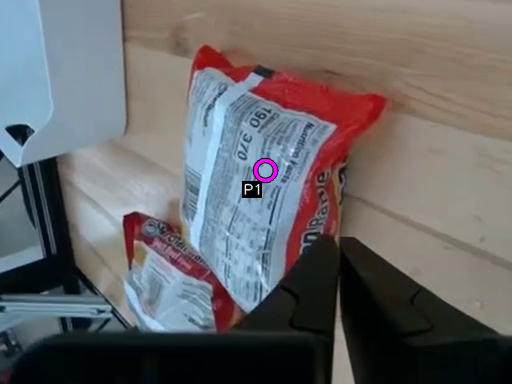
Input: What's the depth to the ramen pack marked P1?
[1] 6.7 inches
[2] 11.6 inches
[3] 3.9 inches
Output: 1
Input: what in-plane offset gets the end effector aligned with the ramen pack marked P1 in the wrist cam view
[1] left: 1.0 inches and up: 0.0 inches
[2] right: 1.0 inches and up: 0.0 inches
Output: 1
